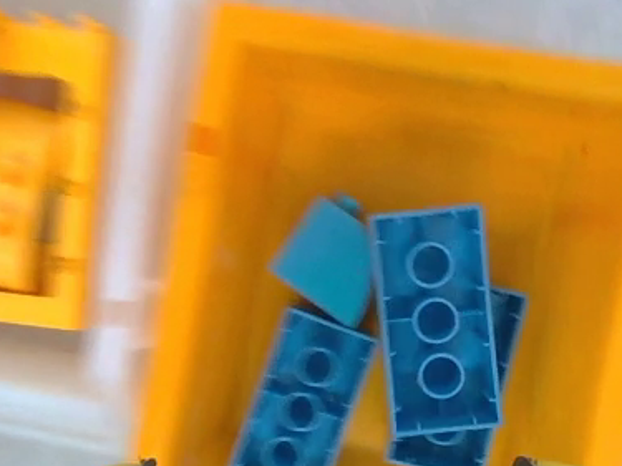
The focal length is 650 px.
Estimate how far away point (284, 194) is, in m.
0.23
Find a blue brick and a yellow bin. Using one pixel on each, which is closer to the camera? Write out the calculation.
Blue brick: pixel (287, 446), depth ~ 21.5 cm
Yellow bin: pixel (571, 148), depth ~ 18.7 cm
Depths: 18.7 < 21.5
Closer to the camera: yellow bin
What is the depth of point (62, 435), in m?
0.21
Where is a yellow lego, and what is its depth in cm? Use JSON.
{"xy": [0, 98], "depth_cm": 21.1}
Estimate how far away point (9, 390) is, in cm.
20.1
